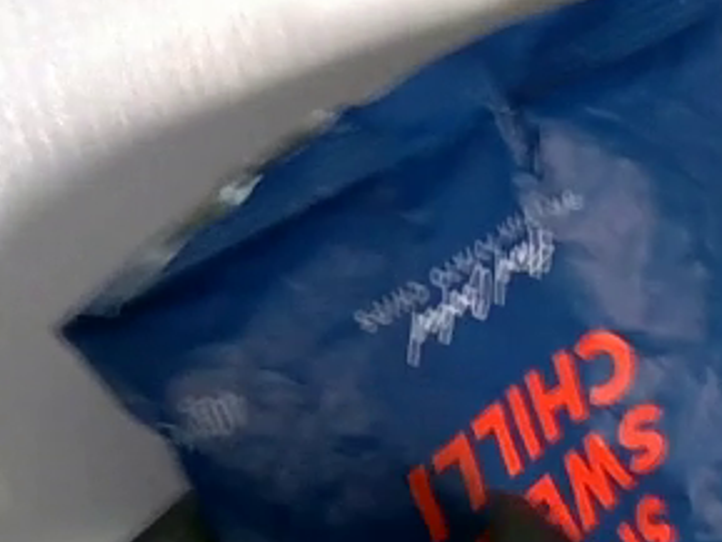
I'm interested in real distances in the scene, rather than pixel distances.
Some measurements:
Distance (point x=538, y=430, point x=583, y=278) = 0.026m
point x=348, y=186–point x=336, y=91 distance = 0.026m
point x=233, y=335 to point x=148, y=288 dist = 0.012m
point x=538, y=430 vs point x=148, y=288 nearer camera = Point x=148, y=288
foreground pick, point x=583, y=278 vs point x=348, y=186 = Point x=348, y=186
